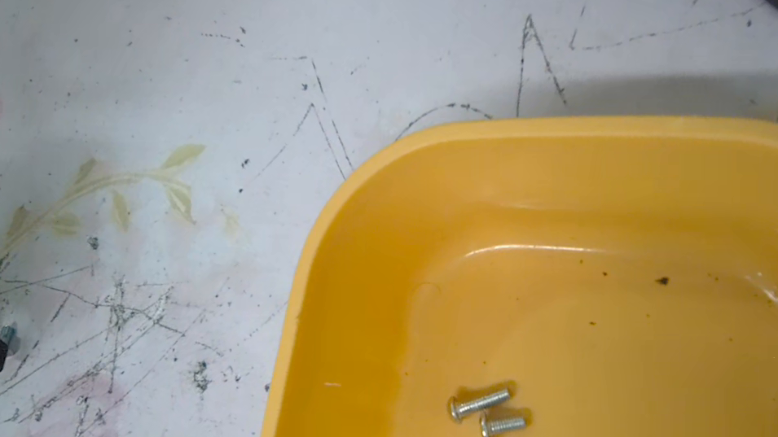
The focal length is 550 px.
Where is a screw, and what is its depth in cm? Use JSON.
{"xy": [496, 396], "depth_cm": 19.9}
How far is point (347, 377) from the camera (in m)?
0.191
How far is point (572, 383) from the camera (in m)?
0.195
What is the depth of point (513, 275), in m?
0.210
